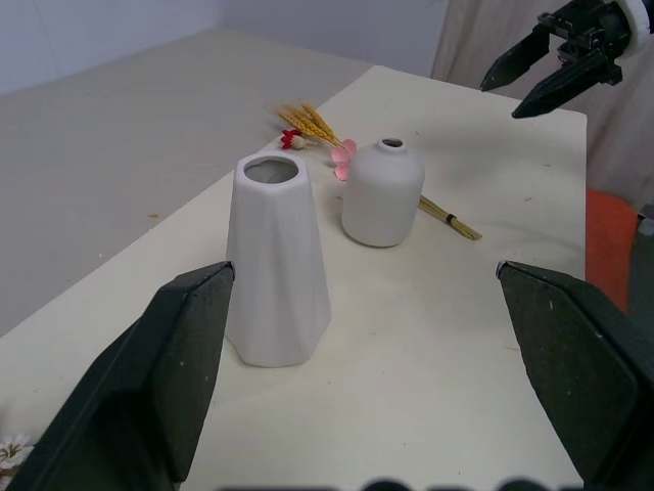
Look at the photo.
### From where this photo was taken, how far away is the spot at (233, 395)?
That's 26.1 centimetres.

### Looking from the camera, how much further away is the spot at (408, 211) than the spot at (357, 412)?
Approximately 9.5 centimetres.

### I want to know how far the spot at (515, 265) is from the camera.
Roughly 9.6 centimetres.

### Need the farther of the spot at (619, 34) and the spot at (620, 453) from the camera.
The spot at (619, 34) is more distant.

